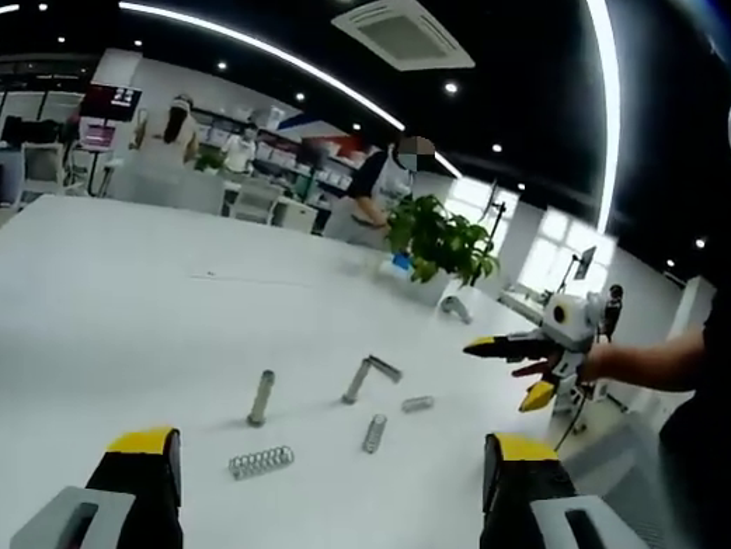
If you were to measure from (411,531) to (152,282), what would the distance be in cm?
46.5

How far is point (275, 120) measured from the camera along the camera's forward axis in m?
4.731

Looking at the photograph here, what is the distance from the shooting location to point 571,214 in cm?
420.6

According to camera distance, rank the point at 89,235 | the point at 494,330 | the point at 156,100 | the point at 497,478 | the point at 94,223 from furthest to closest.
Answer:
the point at 156,100 > the point at 494,330 > the point at 94,223 > the point at 89,235 > the point at 497,478

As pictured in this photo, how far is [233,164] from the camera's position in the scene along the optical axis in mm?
3627

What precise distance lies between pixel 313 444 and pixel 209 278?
0.371 meters

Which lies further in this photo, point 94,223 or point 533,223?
point 533,223

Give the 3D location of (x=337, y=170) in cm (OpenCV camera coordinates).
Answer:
(-49.1, -192.7, 525.8)

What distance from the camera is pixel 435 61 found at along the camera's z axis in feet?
7.040

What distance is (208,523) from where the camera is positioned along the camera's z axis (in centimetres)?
11.8

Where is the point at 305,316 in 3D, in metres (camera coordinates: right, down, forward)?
(-0.103, 0.072, 0.499)

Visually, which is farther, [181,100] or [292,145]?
[292,145]

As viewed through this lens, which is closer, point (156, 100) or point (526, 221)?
point (156, 100)

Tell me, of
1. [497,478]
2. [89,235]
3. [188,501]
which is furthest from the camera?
[89,235]

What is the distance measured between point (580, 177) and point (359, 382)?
16.539 ft

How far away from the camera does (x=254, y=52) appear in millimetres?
3713

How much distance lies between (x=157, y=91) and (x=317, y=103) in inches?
114.70

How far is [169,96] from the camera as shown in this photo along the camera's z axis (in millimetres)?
3368

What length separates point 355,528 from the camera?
0.159 meters

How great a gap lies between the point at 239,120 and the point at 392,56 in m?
3.196

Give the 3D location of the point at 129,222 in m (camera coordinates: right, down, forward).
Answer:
(-0.599, -0.149, 0.581)

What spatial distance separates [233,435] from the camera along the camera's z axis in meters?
0.202

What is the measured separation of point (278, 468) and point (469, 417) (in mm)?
290
